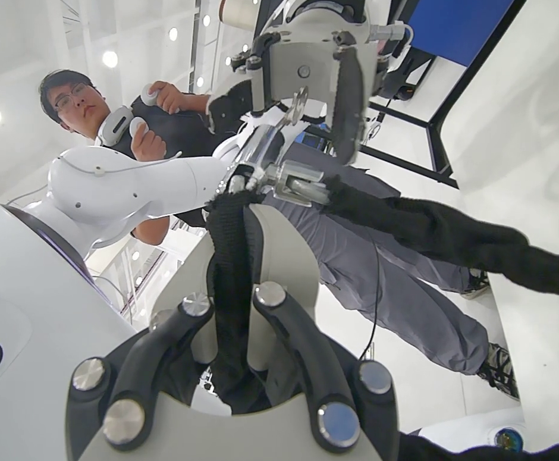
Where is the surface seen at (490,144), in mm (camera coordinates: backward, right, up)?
(-428, 306, 124)

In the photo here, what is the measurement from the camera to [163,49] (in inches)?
146.11

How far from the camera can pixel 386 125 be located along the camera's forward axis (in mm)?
3116

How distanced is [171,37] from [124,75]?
3.221 ft

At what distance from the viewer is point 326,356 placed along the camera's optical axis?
0.070 m

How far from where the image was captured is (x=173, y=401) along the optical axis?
6.1cm

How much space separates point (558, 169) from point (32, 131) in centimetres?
346.1

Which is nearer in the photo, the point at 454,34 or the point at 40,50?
the point at 454,34

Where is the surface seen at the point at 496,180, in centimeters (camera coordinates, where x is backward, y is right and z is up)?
(-39.1, 28.6, 6.5)

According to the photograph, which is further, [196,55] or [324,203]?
[196,55]

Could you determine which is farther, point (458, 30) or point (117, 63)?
point (117, 63)

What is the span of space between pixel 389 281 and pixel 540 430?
2.149ft

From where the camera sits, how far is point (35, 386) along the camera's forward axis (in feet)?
0.612

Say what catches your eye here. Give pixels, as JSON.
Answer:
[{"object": "black sleeved cable", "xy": [468, 245]}]

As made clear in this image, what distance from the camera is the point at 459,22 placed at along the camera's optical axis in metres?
1.207

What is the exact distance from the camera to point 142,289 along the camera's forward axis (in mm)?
4481

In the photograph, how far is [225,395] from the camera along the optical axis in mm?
107

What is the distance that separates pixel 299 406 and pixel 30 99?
338.8cm
